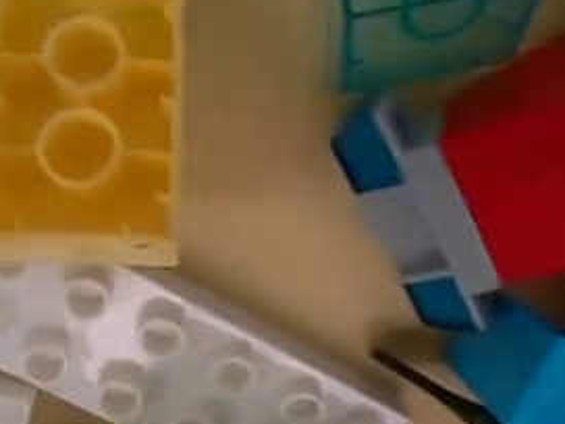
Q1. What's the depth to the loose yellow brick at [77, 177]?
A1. Approximately 5.1 in.

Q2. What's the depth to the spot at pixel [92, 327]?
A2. Approximately 6.3 in.

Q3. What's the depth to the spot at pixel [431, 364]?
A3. Approximately 7.0 in.

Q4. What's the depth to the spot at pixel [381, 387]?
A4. Approximately 7.0 in.

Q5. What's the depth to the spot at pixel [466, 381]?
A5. Approximately 6.4 in.

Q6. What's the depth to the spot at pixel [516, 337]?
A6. Approximately 6.0 in.

